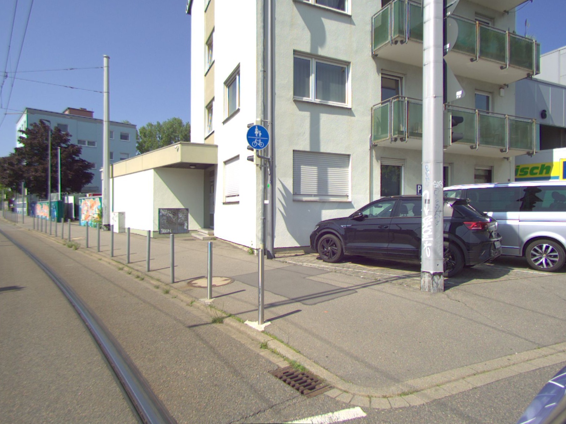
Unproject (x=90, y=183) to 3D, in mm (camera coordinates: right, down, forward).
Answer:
(-25334, -3669, 45776)

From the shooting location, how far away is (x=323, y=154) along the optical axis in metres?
10.5

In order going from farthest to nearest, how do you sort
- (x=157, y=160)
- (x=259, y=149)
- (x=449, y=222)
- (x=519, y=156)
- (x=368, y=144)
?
(x=519, y=156), (x=157, y=160), (x=368, y=144), (x=259, y=149), (x=449, y=222)

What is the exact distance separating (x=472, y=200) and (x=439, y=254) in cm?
271

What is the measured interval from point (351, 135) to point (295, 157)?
2.02 meters

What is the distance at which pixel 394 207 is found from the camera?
24.9 ft

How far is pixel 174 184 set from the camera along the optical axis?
49.4 ft

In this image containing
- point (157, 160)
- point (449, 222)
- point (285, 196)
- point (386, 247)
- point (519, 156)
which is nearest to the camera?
point (449, 222)

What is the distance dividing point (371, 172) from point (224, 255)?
17.1 ft

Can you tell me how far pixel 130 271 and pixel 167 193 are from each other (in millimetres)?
7352

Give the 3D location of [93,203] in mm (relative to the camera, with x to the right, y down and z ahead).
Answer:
(-11908, -514, 21874)

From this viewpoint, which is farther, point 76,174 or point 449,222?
point 76,174

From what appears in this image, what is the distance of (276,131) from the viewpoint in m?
9.65

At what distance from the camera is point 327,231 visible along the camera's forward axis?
8.75 metres

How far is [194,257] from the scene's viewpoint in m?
9.41

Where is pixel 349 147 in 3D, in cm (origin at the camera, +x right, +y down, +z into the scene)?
(203, -188, 1072)

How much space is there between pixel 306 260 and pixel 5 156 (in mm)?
44964

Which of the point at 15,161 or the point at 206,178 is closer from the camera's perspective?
the point at 206,178

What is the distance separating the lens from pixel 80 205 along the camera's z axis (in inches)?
960

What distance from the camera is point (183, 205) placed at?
15.2 meters

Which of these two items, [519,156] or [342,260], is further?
[519,156]

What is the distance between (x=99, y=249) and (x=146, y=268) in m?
5.00

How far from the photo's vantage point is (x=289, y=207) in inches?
389
